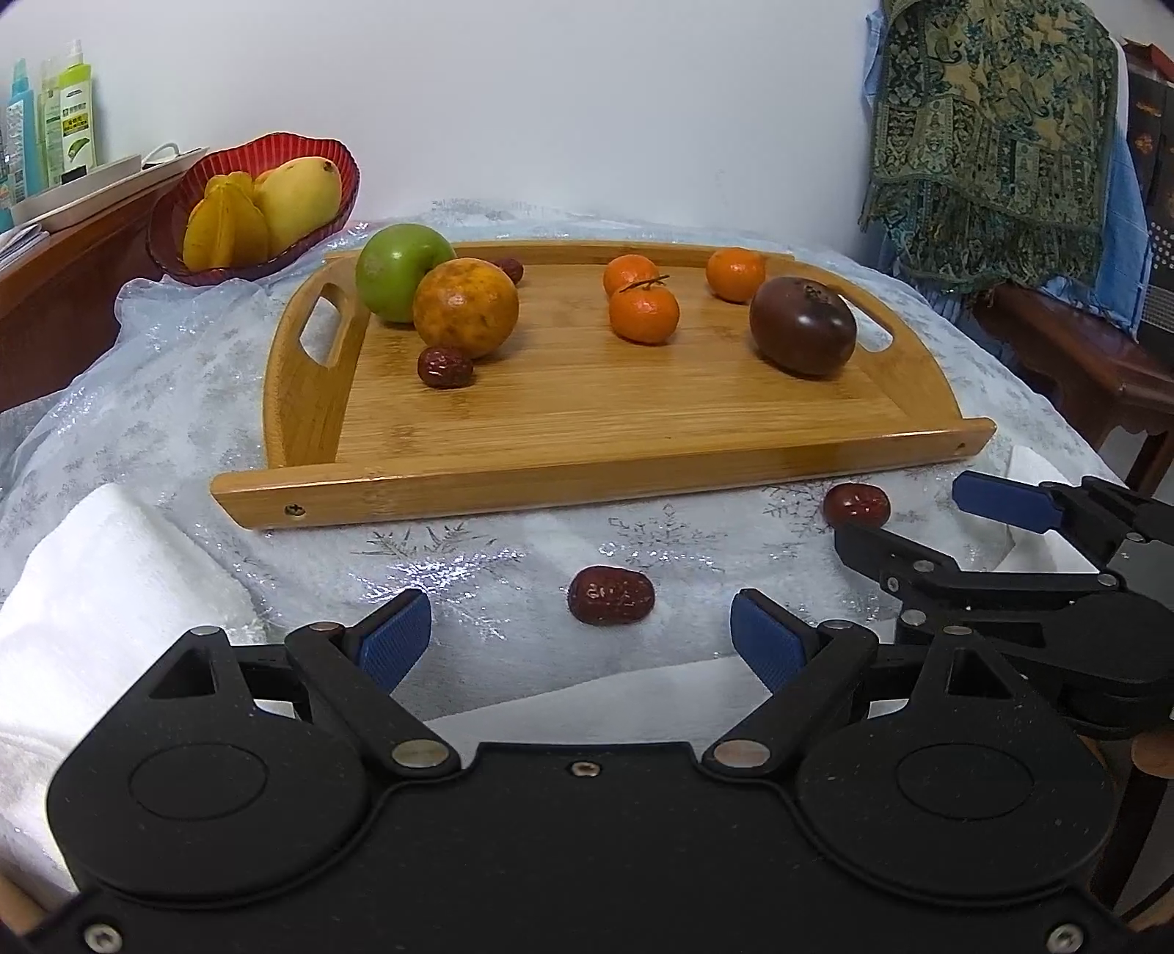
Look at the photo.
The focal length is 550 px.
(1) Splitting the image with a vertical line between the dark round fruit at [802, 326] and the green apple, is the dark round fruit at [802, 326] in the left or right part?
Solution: right
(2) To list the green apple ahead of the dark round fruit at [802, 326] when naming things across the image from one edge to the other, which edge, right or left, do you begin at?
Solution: left
